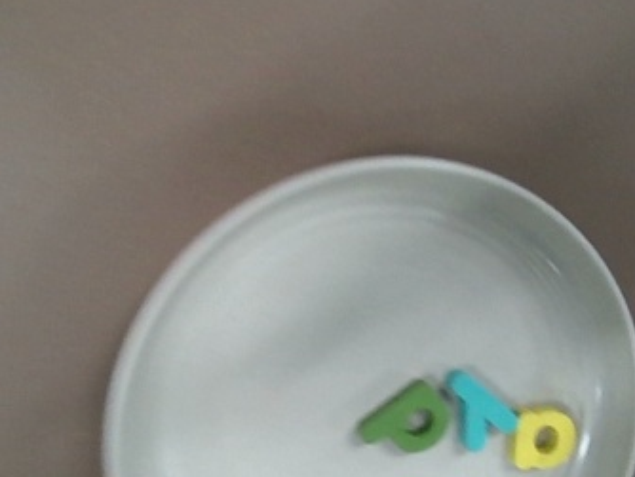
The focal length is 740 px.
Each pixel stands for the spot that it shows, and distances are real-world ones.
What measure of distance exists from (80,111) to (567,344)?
0.196 meters

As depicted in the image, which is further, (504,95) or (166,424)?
(504,95)

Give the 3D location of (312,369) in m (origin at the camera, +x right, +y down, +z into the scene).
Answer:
(-0.002, 0.048, 0.266)

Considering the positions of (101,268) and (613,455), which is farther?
(613,455)

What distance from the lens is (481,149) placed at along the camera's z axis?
276 mm

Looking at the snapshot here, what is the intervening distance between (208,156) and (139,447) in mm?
103

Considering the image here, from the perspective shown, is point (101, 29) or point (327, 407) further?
point (327, 407)

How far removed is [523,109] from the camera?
278mm

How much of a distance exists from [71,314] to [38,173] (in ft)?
0.160

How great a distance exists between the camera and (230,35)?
0.840 feet

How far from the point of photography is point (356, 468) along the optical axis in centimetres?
27.5

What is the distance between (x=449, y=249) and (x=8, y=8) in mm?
168

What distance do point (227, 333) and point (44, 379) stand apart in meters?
0.066

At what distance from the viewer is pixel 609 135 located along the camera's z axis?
0.935 ft

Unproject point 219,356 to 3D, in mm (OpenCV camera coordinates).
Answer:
(-34, 42, 257)

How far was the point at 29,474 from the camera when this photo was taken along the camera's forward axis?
26.0 centimetres

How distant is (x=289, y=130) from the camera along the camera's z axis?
0.863 feet

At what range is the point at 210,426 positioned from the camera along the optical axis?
0.260 metres

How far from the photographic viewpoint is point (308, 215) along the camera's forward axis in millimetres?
253

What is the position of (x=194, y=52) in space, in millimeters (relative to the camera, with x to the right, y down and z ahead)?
(-41, -62, 255)

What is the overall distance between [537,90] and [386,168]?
0.244 ft
